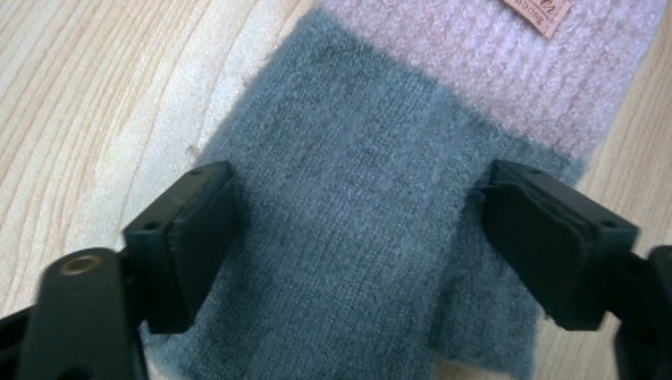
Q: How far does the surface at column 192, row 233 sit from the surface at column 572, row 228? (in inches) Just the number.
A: 2.8
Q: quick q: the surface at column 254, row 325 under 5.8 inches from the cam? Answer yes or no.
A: yes
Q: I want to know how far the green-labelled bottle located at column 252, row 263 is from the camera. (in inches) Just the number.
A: green-labelled bottle not visible
